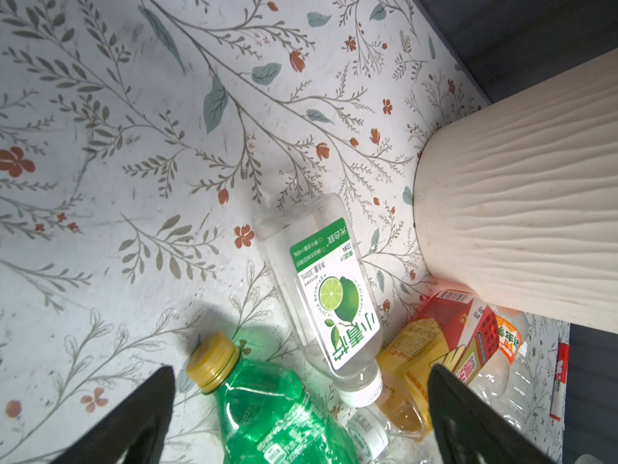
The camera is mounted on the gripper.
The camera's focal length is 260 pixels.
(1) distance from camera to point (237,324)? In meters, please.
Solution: roughly 0.194m
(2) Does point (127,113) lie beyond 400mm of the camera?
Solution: nope
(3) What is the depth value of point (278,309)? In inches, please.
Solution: roughly 8.4in
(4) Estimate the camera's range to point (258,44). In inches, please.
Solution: roughly 8.1in
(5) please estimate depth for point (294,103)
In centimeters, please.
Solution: roughly 22.6cm
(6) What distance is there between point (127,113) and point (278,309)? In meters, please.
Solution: roughly 0.164m
